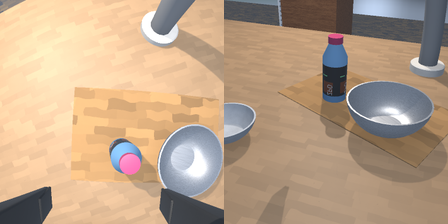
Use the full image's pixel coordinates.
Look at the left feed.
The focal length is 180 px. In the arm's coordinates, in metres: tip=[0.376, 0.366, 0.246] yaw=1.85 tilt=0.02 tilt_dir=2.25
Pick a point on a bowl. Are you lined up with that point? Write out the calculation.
Bowl: pixel (190, 159)
Where the gripper would land: (104, 144)
Gap right in the image ≈ 0.198 m
Gap up in the image ≈ -0.037 m
Image right, in the arm's axes = (cos(yaw), sin(yaw)) = (cos(1.85), sin(1.85)) = (-0.276, 0.961)
Image up, in the arm's axes = (-sin(yaw), cos(yaw)) = (-0.961, -0.276)
Move = gap right × image right + gap up × image up = 0.198 × (-0.276, 0.961) + (-0.037) × (-0.961, -0.276) = (-0.019, 0.200) m
Target = tip + move = (0.376, 0.366) + (-0.019, 0.200) = (0.357, 0.566) m
Length of the move = √((-0.019)² + 0.200²) = 0.201 m
Lined up (within 0.02 m)? 0.201 ≥ 0.02, so no
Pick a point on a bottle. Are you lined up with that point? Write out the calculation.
Bottle: pixel (127, 159)
Where the gripper would land: (104, 144)
Gap right in the image ≈ 0.033 m
Gap up in the image ≈ -0.005 m
Image right, in the arm's axes = (cos(yaw), sin(yaw)) = (cos(1.85), sin(1.85)) = (-0.276, 0.961)
Image up, in the arm's axes = (-sin(yaw), cos(yaw)) = (-0.961, -0.276)
Move = gap right × image right + gap up × image up = 0.033 × (-0.276, 0.961) + (-0.005) × (-0.961, -0.276) = (-0.004, 0.033) m
Target = tip + move = (0.376, 0.366) + (-0.004, 0.033) = (0.372, 0.399) m
Length of the move = √((-0.004)² + 0.033²) = 0.033 m
Lined up (within 0.02 m)? 0.033 ≥ 0.02, so no
